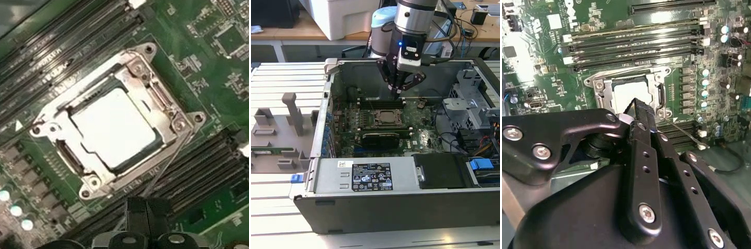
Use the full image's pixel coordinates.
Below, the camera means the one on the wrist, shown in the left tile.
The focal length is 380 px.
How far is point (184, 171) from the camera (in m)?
0.257
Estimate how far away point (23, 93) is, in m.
0.256
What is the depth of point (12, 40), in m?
0.252
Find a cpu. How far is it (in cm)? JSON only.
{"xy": [111, 129], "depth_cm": 24.9}
